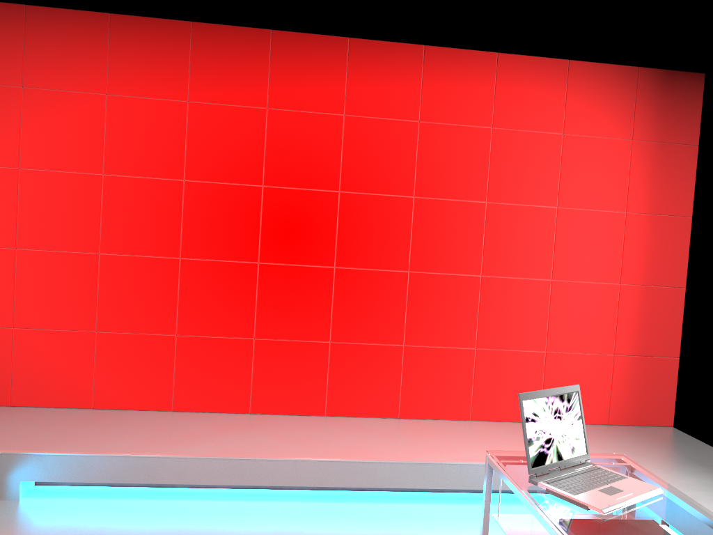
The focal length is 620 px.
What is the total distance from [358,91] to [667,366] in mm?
2893

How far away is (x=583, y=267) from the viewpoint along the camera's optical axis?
4.28m

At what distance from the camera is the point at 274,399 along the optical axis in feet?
13.4

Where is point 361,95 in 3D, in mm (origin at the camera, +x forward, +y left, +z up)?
(4040, -34, 1128)

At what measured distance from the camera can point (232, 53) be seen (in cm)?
394

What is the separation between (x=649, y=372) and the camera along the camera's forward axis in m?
4.37

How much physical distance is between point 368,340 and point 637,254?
1978 mm

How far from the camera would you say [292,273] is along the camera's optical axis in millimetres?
4056

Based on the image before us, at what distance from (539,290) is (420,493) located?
1.60m

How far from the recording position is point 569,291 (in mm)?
4276

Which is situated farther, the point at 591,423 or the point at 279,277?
the point at 591,423

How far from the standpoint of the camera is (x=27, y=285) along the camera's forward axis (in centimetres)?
388

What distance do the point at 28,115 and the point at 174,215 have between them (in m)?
1.07

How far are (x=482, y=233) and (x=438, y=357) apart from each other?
89 centimetres

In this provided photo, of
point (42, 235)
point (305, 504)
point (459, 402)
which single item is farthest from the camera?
point (459, 402)

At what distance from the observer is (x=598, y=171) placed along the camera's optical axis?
4.25 metres

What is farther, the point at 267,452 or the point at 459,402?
the point at 459,402

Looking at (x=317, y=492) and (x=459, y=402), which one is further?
(x=459, y=402)

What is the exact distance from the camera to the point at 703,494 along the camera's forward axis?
319cm

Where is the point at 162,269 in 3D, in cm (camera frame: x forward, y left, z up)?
(396, 124, -1)

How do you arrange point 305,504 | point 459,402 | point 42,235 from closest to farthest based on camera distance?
1. point 305,504
2. point 42,235
3. point 459,402

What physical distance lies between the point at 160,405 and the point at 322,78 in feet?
7.78

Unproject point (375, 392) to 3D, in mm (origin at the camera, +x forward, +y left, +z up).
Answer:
(4164, -129, -843)
